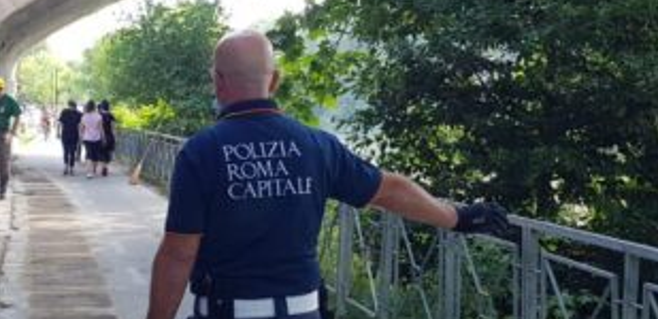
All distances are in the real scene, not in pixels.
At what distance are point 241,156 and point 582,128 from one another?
493cm

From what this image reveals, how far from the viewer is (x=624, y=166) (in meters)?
7.48

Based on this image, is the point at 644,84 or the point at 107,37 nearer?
the point at 644,84

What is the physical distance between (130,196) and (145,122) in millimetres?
7326

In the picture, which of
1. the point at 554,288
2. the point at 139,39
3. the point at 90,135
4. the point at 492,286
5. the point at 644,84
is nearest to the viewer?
the point at 554,288

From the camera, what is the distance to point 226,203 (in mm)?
2919

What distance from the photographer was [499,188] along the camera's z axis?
7.75 m

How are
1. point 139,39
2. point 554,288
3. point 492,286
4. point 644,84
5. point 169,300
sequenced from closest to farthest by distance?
point 169,300
point 554,288
point 492,286
point 644,84
point 139,39

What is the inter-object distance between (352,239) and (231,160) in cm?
418

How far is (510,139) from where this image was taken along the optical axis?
766 centimetres

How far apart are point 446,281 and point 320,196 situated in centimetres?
269

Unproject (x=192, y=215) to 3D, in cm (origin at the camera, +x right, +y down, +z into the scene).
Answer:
(-37, 16, 291)

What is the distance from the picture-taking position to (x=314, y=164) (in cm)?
307

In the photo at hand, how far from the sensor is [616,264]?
24.8ft

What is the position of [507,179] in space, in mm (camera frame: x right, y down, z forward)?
(1222, 135, 7666)

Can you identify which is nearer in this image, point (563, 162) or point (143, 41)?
point (563, 162)

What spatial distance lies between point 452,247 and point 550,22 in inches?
87.4

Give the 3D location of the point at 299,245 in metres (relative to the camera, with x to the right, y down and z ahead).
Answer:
(-0.09, 0.24, 3.03)

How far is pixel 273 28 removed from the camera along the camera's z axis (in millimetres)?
9670

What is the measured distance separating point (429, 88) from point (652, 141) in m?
1.51

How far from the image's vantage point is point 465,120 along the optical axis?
7.76m

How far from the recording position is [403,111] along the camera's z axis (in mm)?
8109

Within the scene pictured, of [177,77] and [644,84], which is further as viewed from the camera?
[177,77]
